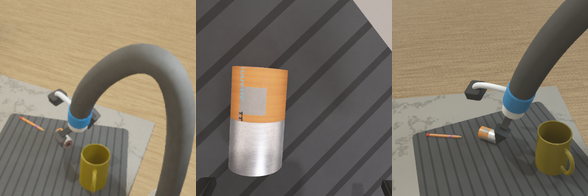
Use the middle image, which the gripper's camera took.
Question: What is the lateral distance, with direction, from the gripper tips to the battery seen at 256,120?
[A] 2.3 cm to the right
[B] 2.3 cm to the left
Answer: [B]

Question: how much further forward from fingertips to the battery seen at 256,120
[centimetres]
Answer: 1.1 cm

